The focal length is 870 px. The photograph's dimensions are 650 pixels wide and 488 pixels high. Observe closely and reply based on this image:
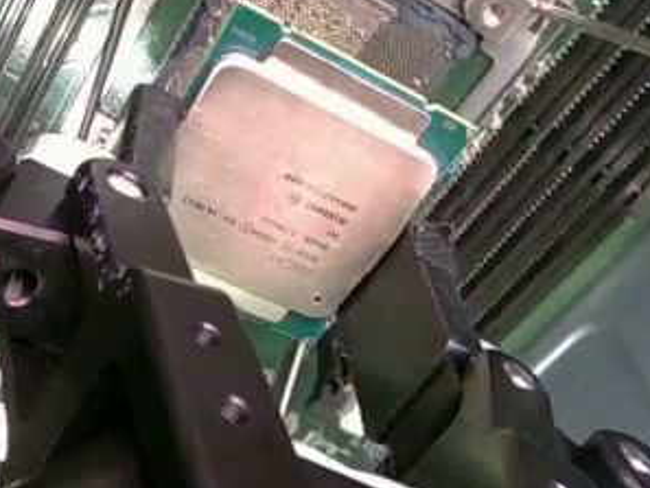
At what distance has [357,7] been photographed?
0.17 m

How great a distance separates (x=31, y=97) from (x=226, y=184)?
0.195ft

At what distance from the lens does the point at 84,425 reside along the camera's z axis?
9.1cm

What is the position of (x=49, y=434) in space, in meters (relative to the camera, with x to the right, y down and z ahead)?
(-0.031, 0.021, 0.094)

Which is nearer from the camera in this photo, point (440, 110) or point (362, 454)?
point (440, 110)

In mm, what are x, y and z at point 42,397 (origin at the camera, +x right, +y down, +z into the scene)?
(-34, 18, 100)

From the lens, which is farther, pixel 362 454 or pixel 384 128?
pixel 362 454

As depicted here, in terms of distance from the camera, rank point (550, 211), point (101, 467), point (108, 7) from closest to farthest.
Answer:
point (101, 467) < point (108, 7) < point (550, 211)

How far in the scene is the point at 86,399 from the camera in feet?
0.30

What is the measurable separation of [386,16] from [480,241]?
6.1 cm

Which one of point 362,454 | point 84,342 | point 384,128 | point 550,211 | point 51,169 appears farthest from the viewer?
point 362,454

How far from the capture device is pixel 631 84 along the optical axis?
186mm

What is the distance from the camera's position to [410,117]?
0.14 metres

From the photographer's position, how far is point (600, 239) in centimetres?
20.8

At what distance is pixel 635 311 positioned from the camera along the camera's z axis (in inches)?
8.12

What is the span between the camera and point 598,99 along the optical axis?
0.19 meters

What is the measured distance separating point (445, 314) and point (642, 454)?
3.3 centimetres

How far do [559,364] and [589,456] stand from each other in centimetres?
10.3

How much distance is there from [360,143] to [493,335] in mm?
97

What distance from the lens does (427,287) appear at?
141mm

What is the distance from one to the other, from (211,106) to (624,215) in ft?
0.37

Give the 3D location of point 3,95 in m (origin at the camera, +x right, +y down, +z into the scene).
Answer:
(-0.067, -0.031, 0.175)

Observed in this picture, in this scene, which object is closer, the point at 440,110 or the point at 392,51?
the point at 440,110
